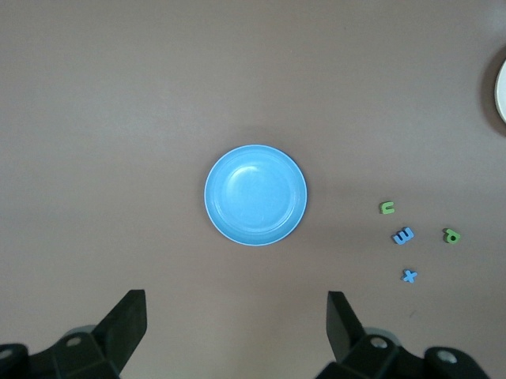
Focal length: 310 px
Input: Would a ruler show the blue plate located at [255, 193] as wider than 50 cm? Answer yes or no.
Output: No.
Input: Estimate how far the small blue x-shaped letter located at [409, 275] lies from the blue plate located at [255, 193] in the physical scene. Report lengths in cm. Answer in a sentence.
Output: distance from the blue plate located at [255, 193] to the small blue x-shaped letter located at [409, 275] is roughly 36.6 cm
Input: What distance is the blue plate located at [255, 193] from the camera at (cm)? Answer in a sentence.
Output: From the lens, the blue plate located at [255, 193] is about 61.7 cm away.
